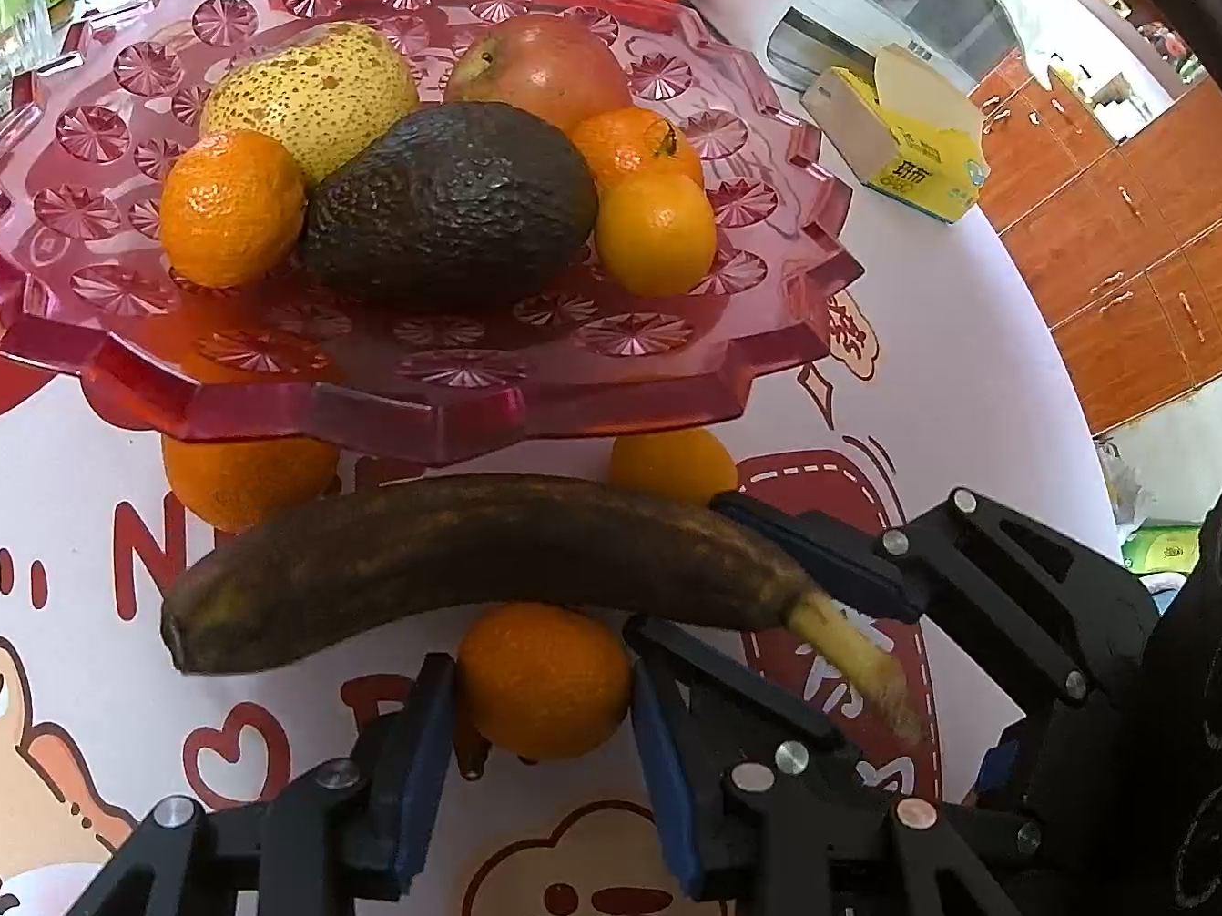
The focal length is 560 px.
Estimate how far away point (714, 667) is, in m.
0.111
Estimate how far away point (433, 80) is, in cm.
18.3
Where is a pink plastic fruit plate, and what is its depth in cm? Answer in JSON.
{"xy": [450, 396], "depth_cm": 8.5}
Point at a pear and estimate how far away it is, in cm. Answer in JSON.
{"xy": [313, 96], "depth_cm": 10.5}
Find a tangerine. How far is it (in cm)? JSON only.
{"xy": [545, 683], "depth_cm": 10.9}
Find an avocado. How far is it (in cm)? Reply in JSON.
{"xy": [450, 200], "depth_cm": 10.6}
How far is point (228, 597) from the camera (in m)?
0.081
